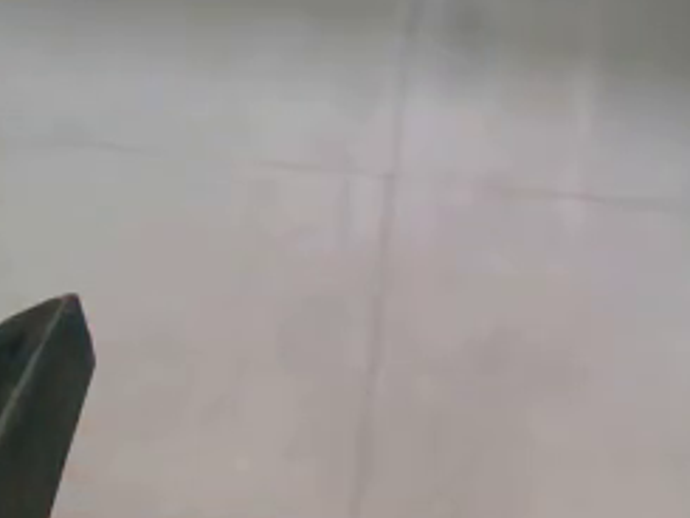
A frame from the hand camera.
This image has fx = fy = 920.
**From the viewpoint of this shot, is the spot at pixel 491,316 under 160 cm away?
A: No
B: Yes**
B: Yes

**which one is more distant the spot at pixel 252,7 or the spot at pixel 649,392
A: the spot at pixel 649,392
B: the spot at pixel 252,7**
A: the spot at pixel 649,392

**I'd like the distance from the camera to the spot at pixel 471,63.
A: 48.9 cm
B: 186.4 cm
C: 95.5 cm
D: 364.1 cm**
C: 95.5 cm

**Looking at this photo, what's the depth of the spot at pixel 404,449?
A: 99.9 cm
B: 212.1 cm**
A: 99.9 cm

